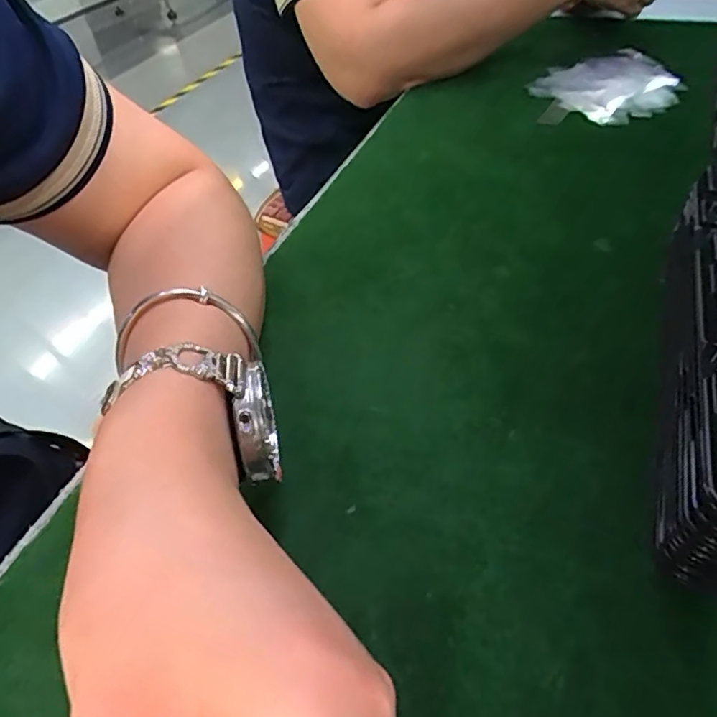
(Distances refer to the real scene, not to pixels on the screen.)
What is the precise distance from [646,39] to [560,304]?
1.949 feet

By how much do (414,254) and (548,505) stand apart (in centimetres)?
18.3

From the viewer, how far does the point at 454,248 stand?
355mm

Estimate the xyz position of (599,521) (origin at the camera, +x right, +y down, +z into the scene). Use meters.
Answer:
(0.093, 0.063, 0.216)

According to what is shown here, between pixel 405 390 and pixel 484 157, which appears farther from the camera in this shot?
pixel 484 157

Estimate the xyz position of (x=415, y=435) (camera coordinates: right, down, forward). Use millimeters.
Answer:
(26, 35, 252)

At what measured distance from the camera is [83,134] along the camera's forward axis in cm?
24.6

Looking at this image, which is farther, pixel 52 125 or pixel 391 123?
pixel 391 123

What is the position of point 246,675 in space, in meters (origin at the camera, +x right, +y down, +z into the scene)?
(-0.023, 0.064, 0.112)

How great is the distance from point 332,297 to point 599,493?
0.17 meters

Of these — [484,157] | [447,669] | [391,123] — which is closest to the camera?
[447,669]

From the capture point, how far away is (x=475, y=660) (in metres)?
0.19

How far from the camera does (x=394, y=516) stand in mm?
226

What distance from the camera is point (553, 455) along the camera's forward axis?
237 mm

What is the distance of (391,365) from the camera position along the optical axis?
11.16 inches

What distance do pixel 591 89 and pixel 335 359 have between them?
15.42 inches

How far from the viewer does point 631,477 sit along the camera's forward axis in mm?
227

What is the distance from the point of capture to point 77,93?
9.51 inches

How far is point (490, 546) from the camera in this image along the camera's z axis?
213 mm

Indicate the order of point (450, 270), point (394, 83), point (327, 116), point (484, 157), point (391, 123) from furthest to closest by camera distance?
point (327, 116)
point (394, 83)
point (391, 123)
point (484, 157)
point (450, 270)

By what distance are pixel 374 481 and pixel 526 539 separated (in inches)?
2.53

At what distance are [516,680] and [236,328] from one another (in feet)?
0.54

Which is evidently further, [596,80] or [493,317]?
[596,80]
